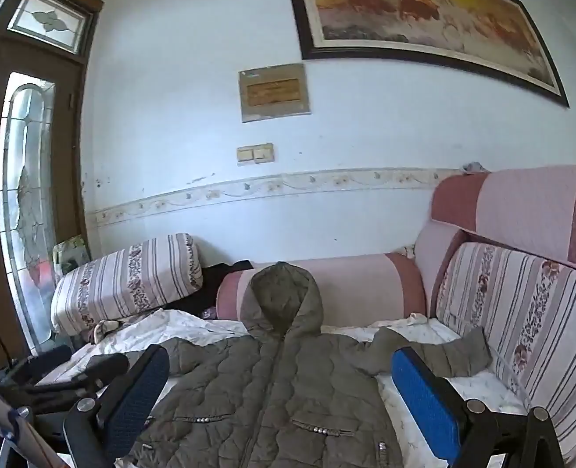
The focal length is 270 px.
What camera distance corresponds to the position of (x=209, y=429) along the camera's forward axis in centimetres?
42.8

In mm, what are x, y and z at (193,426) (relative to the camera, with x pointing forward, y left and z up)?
(443, 204, -404)

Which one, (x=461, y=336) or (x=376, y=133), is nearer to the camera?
(x=461, y=336)

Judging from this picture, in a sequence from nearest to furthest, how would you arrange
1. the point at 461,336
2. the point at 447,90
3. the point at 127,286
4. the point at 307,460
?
the point at 307,460
the point at 461,336
the point at 127,286
the point at 447,90

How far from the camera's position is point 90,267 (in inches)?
41.63

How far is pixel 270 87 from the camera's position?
118.9 cm

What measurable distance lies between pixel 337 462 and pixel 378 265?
32.37 inches

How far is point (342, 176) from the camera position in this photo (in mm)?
1209

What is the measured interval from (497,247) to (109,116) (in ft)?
6.43

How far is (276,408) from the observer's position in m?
0.51

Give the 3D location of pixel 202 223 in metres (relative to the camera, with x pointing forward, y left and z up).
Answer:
(1.291, 0.424, 0.061)

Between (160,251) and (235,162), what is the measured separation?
54.2 centimetres

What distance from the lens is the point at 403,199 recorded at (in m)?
1.19

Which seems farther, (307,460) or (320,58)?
(320,58)

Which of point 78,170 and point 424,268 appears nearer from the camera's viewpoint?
point 424,268

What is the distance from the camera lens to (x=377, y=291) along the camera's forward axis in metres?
0.96

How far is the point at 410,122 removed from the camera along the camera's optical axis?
114.9cm

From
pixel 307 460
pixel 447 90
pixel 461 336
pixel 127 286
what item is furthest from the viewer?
pixel 447 90

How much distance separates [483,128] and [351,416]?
4.906ft

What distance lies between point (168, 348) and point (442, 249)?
104.8cm

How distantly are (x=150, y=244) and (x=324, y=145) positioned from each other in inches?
36.55

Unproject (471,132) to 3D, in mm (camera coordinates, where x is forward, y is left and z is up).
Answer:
(1116, -960, 571)

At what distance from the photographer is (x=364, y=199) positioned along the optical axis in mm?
1209
